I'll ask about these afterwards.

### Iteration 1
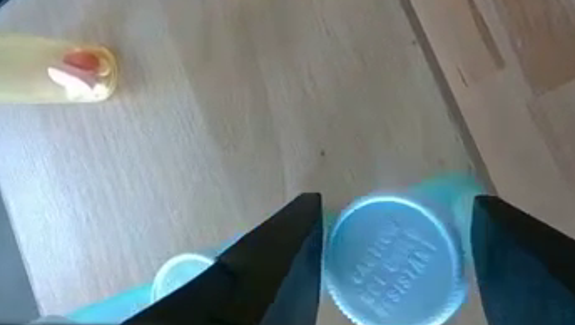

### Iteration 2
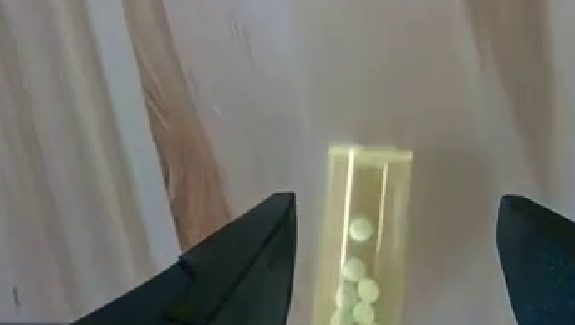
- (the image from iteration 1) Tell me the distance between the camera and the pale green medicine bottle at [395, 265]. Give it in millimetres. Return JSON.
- {"answer_mm": 102}
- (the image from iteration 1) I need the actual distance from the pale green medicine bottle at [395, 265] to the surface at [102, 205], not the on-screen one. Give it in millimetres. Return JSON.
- {"answer_mm": 155}
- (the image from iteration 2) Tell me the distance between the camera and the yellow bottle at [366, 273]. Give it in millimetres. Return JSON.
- {"answer_mm": 145}
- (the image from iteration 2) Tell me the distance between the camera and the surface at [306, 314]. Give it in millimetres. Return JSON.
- {"answer_mm": 156}
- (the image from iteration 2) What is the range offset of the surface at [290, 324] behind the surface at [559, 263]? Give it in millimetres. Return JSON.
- {"answer_mm": 79}
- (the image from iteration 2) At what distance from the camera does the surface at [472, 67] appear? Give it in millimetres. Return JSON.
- {"answer_mm": 151}
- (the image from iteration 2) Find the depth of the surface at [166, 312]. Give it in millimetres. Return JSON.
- {"answer_mm": 64}
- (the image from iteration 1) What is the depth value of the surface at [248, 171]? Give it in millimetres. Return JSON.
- {"answer_mm": 188}
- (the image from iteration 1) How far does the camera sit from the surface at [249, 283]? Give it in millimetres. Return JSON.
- {"answer_mm": 70}
